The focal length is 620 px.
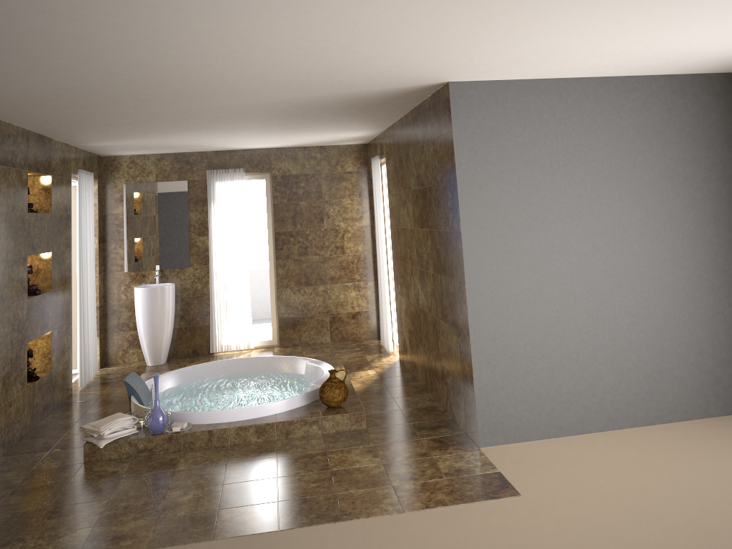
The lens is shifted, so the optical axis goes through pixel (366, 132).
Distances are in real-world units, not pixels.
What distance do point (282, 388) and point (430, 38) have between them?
380 centimetres

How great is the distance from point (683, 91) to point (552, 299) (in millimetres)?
1897

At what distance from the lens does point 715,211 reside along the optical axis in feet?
15.2

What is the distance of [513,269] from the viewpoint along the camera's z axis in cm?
433

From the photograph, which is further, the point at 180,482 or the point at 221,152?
the point at 221,152

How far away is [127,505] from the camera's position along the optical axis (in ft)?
11.9

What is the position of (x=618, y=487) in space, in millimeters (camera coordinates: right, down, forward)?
(1408, 1981, 3443)

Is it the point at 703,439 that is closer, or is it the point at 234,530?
the point at 234,530

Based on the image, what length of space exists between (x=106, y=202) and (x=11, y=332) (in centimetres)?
289

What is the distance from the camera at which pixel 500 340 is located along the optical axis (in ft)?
13.9

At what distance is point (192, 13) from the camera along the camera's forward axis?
264cm

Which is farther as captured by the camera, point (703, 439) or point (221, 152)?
point (221, 152)

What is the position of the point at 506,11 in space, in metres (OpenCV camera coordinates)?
(0.66, -0.57, 2.90)

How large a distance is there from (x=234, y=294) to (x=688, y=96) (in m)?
5.51

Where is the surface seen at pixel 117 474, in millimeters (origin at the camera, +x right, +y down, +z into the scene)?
(-1641, 2259, 4081)

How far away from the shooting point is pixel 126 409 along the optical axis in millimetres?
5099

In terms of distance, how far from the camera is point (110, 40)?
2.94m

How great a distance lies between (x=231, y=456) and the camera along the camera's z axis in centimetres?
426

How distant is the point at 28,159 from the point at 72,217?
2189 millimetres

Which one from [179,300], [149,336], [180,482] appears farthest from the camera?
[179,300]

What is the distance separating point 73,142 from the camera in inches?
248

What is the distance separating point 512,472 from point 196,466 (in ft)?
6.77

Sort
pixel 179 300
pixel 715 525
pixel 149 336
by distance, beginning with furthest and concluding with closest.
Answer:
pixel 179 300 → pixel 149 336 → pixel 715 525
